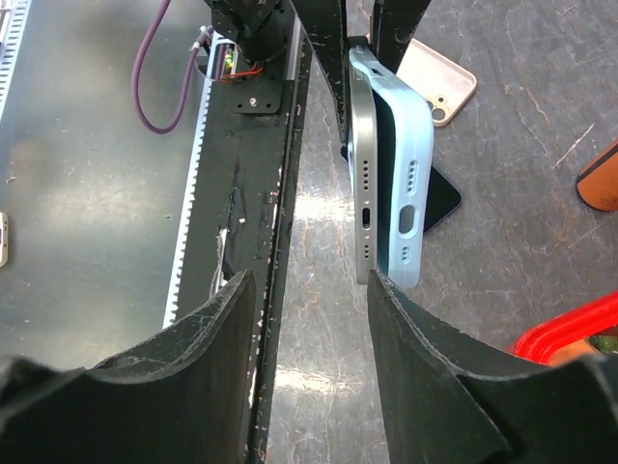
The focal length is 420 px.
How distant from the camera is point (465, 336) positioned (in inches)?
3.50

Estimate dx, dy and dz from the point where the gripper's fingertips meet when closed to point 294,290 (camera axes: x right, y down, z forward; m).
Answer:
(-0.018, 0.051, 0.343)

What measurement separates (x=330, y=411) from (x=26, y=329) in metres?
0.42

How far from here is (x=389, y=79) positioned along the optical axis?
14.8cm

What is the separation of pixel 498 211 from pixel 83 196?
0.54 metres

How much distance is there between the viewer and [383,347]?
0.11 m

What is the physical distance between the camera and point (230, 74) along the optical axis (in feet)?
1.85

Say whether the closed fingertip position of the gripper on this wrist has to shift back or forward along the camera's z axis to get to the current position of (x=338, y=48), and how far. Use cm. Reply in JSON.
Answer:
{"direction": "forward", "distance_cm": 4.5}

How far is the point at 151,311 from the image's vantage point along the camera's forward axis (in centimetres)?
52.5

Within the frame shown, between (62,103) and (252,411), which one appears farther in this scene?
(62,103)

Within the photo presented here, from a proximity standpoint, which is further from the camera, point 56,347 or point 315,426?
point 56,347

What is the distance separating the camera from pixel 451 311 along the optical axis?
17.61 inches

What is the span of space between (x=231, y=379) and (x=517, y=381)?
2.92 inches

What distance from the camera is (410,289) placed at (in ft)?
1.51

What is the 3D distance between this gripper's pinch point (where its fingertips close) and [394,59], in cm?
11.9

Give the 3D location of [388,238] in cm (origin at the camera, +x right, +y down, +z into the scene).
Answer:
(2.8, 0.2, 14.4)

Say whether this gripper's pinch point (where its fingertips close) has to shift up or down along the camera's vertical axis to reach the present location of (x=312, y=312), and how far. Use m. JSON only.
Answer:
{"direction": "down", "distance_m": 0.075}

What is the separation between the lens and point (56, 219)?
58.5 centimetres

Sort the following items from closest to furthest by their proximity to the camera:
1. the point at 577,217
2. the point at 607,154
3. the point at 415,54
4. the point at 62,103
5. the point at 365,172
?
1. the point at 365,172
2. the point at 607,154
3. the point at 577,217
4. the point at 415,54
5. the point at 62,103

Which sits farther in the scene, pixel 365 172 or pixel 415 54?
pixel 415 54

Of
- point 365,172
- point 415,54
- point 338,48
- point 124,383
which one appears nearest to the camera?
point 124,383

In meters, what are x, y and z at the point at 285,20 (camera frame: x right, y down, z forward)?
(-0.031, -0.279, 0.548)

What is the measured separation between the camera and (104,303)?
542mm

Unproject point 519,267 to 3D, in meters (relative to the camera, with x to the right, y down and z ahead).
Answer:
(0.226, 0.038, 0.440)

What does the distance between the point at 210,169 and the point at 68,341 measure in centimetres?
29.1

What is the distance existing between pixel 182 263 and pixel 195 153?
0.484ft

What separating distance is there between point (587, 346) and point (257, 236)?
1.171 feet
